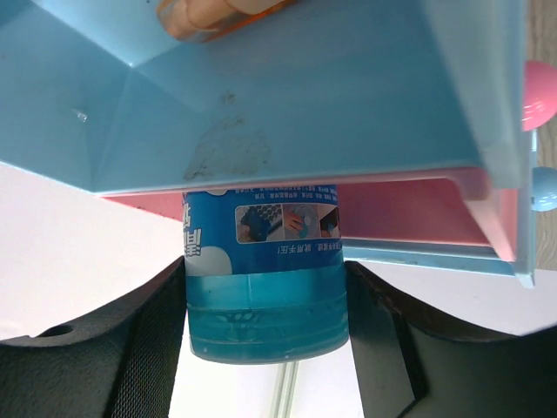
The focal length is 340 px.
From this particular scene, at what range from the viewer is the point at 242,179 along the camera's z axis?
0.097 meters

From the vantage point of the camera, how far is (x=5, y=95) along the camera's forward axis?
135 millimetres

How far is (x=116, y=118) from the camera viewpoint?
16.5cm

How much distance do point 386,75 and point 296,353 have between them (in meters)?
0.078

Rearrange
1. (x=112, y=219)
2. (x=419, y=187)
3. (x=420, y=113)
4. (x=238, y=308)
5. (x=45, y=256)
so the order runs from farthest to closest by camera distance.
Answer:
(x=112, y=219), (x=45, y=256), (x=419, y=187), (x=238, y=308), (x=420, y=113)

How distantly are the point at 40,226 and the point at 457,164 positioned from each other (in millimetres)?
432

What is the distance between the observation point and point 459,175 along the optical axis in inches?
2.47

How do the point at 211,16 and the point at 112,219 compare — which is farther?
the point at 112,219

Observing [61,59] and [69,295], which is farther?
[69,295]

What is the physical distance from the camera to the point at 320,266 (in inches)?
4.23

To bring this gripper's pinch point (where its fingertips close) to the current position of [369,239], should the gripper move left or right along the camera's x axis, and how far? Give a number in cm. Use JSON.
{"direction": "right", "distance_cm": 4.2}

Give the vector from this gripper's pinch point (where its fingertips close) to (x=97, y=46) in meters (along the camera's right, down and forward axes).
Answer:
(-0.082, -0.096, 0.010)

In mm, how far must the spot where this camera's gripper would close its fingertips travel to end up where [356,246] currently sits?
38

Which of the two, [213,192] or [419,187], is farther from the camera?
[419,187]

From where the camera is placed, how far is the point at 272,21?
11.1cm

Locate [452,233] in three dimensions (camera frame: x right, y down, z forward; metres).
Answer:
(0.066, 0.009, 0.129)

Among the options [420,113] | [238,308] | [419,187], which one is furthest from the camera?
[419,187]

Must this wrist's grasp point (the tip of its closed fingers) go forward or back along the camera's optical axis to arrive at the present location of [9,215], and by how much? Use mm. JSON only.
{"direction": "forward", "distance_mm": 203}

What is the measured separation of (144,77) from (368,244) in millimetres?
131

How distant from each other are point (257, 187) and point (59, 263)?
0.384m

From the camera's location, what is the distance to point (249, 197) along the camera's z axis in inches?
4.12

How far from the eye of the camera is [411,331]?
62 mm

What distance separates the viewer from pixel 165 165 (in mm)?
125

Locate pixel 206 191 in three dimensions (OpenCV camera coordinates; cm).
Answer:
(-2.3, -0.6, 11.0)

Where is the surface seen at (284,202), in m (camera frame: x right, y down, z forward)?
(0.002, -0.003, 0.105)

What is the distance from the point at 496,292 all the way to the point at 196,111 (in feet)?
1.917

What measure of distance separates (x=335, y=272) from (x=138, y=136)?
0.329 ft
